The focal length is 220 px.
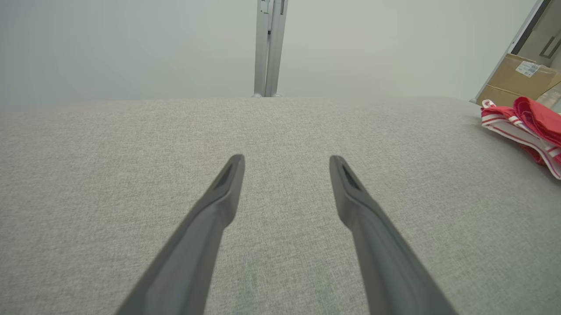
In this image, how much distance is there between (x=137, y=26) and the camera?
0.494 meters

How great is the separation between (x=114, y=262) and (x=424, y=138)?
0.388m

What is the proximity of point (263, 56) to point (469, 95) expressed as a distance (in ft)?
3.204

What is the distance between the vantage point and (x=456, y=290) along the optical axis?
15.5cm

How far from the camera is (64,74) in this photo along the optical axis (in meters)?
0.511

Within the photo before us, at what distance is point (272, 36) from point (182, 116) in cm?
41.6

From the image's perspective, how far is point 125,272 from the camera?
13.6cm

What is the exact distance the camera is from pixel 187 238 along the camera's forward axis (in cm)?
6.2

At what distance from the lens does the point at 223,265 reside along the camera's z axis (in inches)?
5.83

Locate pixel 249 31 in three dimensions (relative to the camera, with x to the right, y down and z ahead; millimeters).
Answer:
(-85, -319, 566)

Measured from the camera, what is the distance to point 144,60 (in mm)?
543

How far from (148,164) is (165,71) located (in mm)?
468

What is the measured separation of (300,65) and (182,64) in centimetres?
34.3

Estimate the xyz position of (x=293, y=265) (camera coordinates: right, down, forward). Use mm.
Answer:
(9, 85, 155)

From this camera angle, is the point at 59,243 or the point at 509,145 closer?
the point at 59,243

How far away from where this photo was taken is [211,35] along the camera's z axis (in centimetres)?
54.8

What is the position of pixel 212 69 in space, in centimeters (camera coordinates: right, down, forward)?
(-19.5, -23.1, 60.2)

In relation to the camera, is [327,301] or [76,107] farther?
[76,107]

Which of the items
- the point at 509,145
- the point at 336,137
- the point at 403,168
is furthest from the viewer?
the point at 509,145

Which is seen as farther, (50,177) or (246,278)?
(50,177)

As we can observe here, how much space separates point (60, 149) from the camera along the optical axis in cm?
21.4

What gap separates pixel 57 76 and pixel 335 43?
0.761m

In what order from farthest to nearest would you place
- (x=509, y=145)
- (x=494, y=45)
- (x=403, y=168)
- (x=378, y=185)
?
1. (x=494, y=45)
2. (x=509, y=145)
3. (x=403, y=168)
4. (x=378, y=185)
